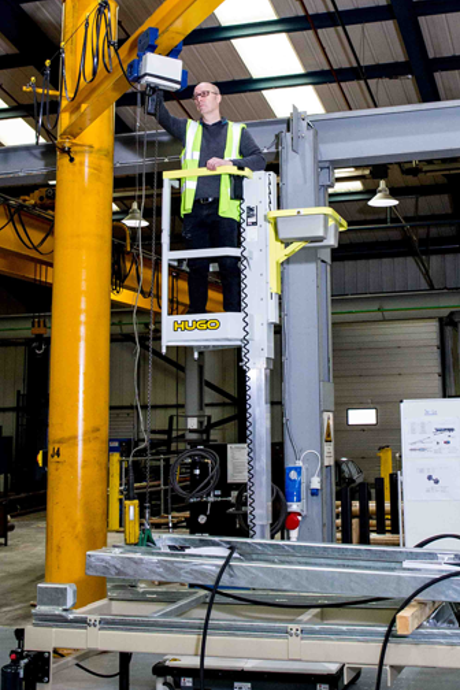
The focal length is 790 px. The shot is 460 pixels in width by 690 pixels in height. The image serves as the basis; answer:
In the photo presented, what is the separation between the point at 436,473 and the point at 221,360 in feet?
47.3

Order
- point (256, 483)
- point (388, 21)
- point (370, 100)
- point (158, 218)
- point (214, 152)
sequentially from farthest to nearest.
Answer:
point (158, 218) → point (370, 100) → point (388, 21) → point (214, 152) → point (256, 483)

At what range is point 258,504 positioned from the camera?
14.5ft

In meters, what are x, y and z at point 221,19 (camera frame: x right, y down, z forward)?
(-0.10, -3.65, 8.87)

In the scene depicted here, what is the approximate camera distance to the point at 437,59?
9.59m

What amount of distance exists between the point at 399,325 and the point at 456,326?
1.24m

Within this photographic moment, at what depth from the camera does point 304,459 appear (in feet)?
20.2

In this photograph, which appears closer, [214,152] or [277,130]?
[214,152]

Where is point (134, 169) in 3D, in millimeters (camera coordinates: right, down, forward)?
(-874, -1617, 7260)

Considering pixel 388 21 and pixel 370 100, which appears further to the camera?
pixel 370 100

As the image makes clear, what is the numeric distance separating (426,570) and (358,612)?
803 mm

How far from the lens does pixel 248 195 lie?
184 inches

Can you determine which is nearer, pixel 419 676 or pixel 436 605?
pixel 436 605

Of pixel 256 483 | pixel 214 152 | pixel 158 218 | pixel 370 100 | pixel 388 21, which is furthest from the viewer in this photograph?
pixel 158 218

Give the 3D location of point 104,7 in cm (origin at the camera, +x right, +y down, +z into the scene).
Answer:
(-87, -235, 553)

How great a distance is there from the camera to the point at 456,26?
894cm

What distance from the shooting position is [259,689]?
4650 mm

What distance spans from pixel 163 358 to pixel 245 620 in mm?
17300

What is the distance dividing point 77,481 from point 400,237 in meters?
12.6

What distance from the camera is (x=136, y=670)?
558cm

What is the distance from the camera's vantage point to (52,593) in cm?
349

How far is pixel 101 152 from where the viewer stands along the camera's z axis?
21.1 feet

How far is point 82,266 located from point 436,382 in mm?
12370
